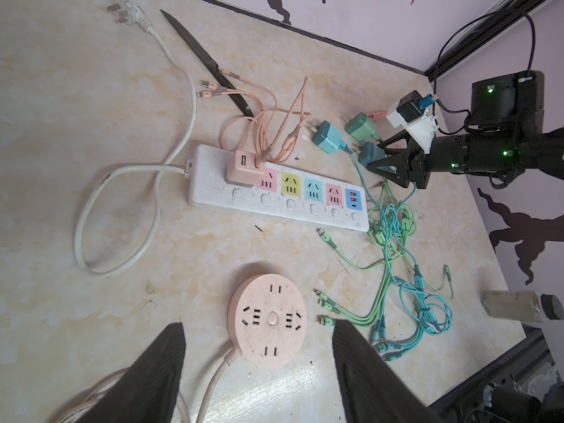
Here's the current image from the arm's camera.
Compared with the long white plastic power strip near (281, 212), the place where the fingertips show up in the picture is lower.
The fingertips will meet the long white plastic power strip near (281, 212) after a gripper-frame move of 1.4 in to the right, 3.0 in down and 9.3 in forward.
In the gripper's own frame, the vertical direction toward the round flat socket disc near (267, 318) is down.
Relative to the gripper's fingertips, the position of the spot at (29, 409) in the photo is lower.
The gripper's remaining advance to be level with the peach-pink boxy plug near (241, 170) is 8.1 in.
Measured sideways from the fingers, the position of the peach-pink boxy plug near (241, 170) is 0.7 in to the left.
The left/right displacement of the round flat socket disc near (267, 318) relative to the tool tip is 0.5 in to the right.
